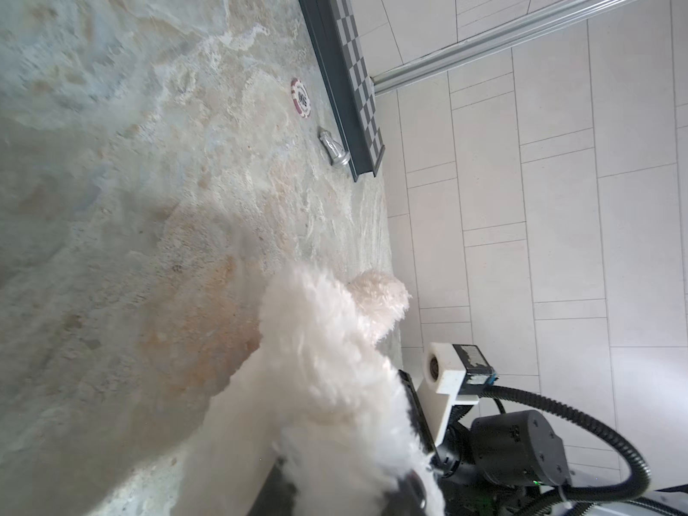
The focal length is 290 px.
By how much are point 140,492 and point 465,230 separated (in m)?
0.729

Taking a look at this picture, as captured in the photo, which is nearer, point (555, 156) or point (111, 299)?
point (111, 299)

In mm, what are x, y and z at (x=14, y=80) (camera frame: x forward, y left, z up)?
(122, 141, 71)

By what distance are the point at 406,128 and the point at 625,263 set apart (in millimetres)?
549

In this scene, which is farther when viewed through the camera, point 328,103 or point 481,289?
point 481,289

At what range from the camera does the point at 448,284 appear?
2.434 ft

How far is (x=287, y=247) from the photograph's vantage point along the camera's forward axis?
299 millimetres

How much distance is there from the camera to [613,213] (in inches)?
24.37

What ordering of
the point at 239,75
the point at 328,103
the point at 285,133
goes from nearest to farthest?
the point at 239,75, the point at 285,133, the point at 328,103

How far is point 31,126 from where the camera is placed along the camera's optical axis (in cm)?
12.5

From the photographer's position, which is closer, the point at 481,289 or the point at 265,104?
the point at 265,104

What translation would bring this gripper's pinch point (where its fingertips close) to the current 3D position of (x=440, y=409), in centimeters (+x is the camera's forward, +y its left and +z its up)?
(15.8, -8.8, -6.9)

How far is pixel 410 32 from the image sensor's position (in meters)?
0.637

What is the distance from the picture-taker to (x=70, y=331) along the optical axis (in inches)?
4.98

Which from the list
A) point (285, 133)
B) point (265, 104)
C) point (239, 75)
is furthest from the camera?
point (285, 133)

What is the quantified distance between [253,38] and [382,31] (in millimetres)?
441

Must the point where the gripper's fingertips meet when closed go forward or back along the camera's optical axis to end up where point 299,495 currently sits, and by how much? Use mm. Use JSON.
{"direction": "back", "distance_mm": 22}

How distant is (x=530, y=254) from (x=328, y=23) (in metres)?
0.596

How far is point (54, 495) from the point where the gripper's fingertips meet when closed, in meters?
0.128

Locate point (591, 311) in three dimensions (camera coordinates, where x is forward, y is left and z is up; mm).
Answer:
(637, -533, -109)

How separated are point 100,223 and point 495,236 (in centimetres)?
73.6

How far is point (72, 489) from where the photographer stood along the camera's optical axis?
11.8 centimetres

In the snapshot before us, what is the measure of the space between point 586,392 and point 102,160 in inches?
35.03

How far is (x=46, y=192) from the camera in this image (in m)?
0.126

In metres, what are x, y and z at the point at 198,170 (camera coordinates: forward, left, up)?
(0.206, 0.105, 0.058)

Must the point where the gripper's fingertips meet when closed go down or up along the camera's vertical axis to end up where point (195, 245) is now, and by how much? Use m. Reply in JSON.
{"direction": "up", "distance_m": 0.063}

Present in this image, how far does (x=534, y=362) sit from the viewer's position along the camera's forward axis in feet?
2.224
